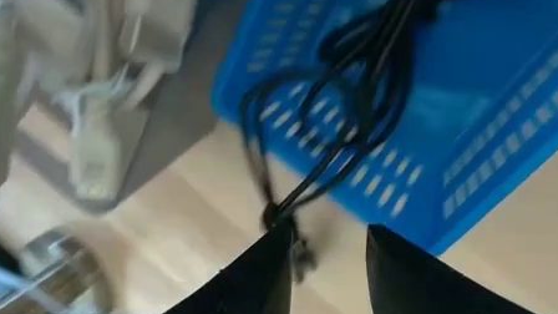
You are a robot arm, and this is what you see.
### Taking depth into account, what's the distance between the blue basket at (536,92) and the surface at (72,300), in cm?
Somewhere around 38.1 cm.

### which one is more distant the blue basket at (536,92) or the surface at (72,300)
It's the surface at (72,300).

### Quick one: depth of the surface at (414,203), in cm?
Around 17.6 cm.

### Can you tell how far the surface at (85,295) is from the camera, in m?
Estimated at 0.356 m.

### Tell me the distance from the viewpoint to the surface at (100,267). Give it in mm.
It's about 360 mm away.

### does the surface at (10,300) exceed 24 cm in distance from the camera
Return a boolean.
true

